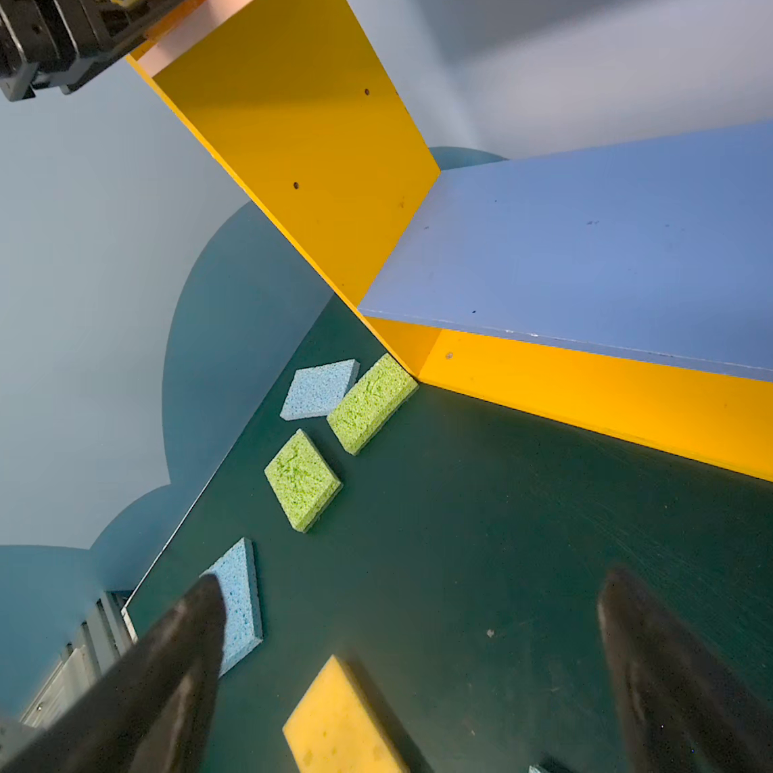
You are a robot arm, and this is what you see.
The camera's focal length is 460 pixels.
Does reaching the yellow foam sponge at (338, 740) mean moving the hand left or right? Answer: left
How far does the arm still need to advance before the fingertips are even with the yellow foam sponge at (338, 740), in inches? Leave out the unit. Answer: 5.3
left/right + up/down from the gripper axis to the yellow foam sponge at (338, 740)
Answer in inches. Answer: left: 2.0, down: 14.3
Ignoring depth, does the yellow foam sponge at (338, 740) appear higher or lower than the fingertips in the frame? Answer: lower
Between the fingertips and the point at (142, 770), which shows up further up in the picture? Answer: the fingertips
